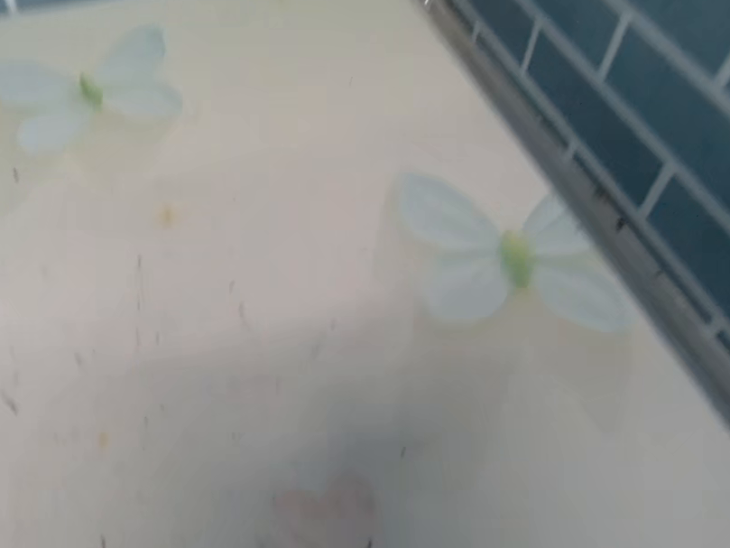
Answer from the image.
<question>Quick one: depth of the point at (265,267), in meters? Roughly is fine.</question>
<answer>It's roughly 0.27 m from the lens.</answer>
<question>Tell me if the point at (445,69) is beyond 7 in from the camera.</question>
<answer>yep</answer>
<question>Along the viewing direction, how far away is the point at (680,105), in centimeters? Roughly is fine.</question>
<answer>Close to 31 cm.</answer>
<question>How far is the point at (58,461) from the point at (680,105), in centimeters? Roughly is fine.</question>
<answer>Around 31 cm.</answer>
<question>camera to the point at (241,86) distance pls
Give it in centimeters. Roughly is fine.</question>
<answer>34 cm, roughly.</answer>
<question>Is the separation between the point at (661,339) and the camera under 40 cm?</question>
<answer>yep</answer>
